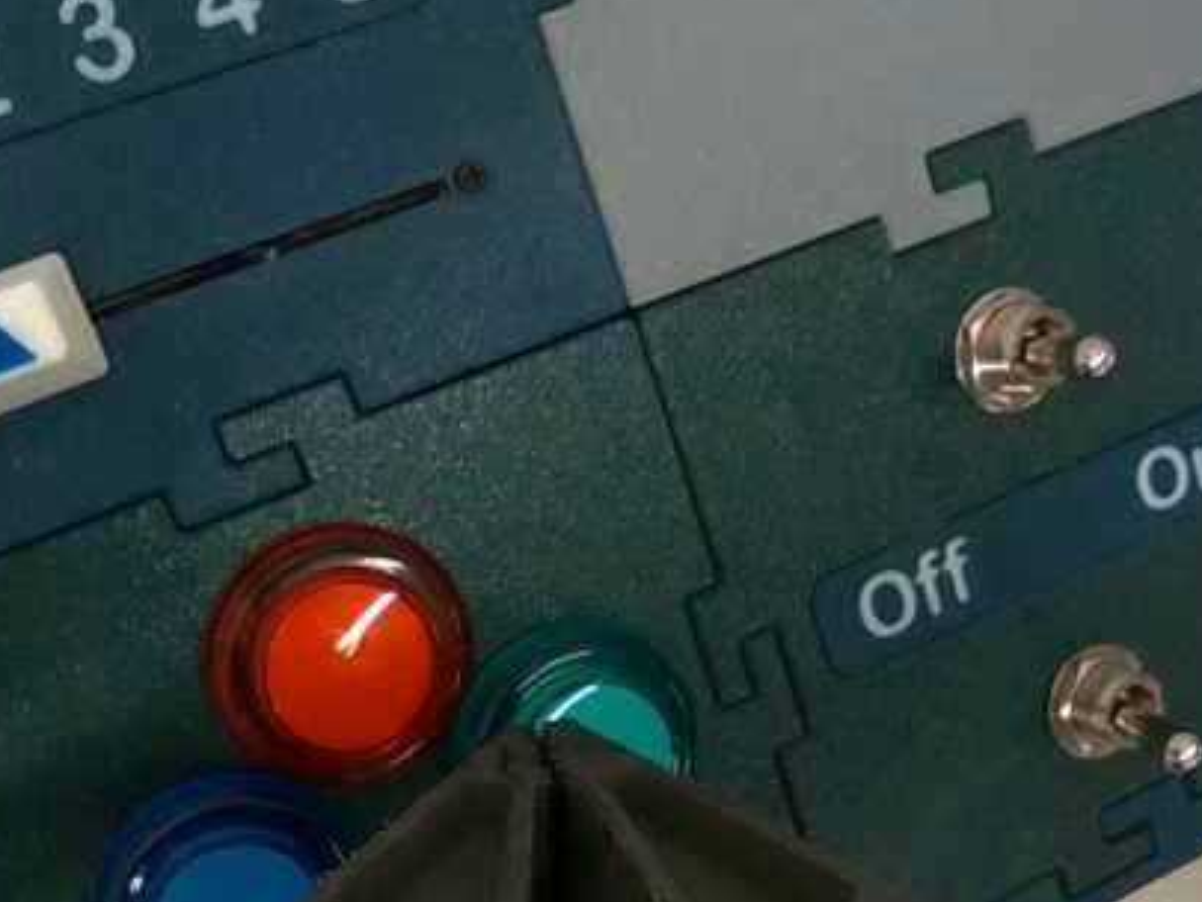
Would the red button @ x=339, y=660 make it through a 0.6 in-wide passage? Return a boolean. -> False
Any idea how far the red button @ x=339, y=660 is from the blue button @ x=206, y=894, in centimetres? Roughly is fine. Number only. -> 3
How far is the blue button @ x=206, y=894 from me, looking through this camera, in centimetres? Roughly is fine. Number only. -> 15
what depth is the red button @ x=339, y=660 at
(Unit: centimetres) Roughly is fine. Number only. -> 15
